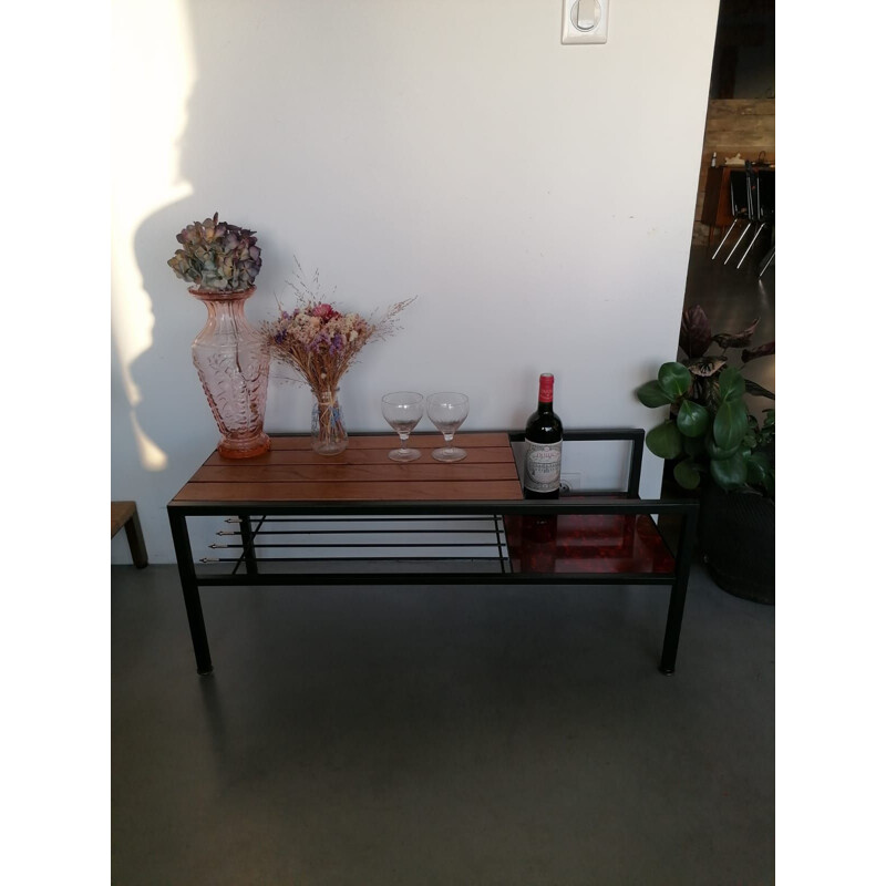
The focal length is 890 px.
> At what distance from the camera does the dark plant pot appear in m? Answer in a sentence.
It's about 2.08 meters away.
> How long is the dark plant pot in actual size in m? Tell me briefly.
0.29 meters end to end.
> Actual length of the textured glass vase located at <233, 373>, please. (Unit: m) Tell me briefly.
Estimated 0.36 meters.
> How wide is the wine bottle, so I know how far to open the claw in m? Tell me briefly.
Maybe 0.08 meters.
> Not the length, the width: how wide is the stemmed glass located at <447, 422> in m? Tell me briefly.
0.07 meters
